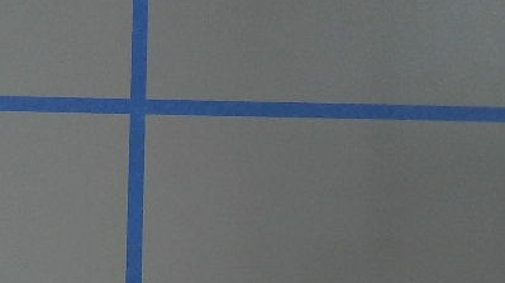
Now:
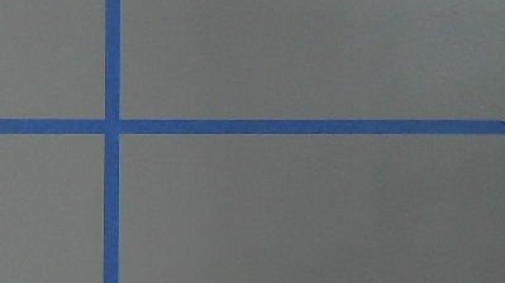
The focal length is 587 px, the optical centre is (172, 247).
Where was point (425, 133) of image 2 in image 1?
[464, 120]
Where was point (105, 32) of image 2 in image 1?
[133, 7]
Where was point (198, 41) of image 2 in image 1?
[229, 18]
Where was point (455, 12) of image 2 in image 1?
out of view
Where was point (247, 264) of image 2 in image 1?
[275, 253]
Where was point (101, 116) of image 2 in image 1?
[127, 96]
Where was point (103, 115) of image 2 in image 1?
[128, 94]
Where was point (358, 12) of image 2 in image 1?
out of view
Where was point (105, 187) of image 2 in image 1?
[130, 170]
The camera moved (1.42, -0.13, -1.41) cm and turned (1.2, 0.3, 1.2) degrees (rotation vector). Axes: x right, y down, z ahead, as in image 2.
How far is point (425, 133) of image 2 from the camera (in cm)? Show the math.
Same point in image 1: (464, 120)
Lens distortion: small
With the camera's turn undone = (464, 120) rotated by (-1.2, -0.3, -1.2) degrees = (456, 127)
Disparity in x = 456 - 425 = 31 px
Pixels from centre = 456 - 172 = 284 px
Depth = (focal length × move right - pixels from centre × move ahead) / disparity = (587 × 1.42 - 284 × (-1.41)) / 31 = (833.54 - (-400.44)) / 31 = 1233.98 / 31 = 39.8 cm
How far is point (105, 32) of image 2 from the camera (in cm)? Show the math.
Same point in image 1: (133, 7)
Lens distortion: small
With the camera's turn undone = (133, 7) rotated by (-1.2, -0.3, -1.2) degrees = (125, 22)
Disparity in x = 125 - 105 = 20 px
Pixels from centre = 125 - 172 = -47 px
Depth = (focal length × move right - pixels from centre × move ahead) / disparity = (587 × 1.42 - (-47) × (-1.41)) / 20 = (833.54 - 66.27) / 20 = 767.27 / 20 = 38.4 cm
